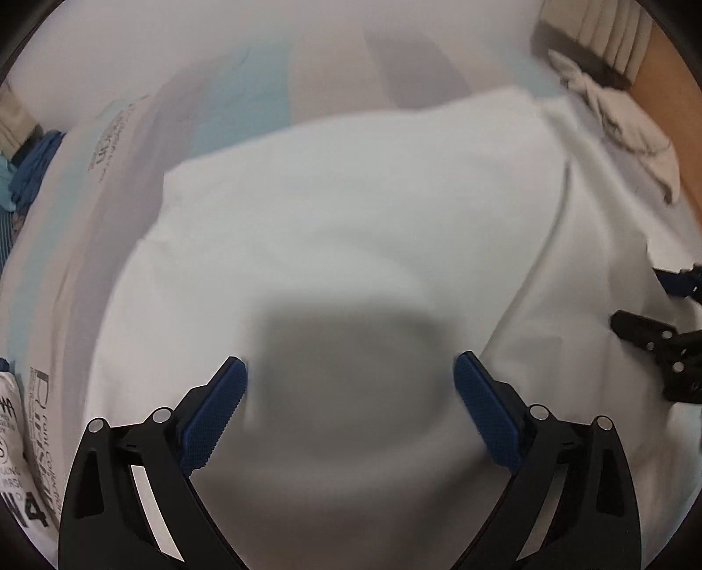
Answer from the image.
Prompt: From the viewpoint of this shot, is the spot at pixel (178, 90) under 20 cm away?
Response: no

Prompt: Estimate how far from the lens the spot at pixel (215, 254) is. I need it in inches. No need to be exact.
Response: 7 in

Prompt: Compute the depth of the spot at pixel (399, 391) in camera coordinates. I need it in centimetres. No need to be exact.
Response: 13 cm

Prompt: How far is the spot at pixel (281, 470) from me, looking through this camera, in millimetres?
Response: 121 mm

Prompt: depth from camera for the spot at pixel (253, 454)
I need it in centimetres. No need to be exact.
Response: 13 cm

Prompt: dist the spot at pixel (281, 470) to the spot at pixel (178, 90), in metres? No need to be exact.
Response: 0.58 m

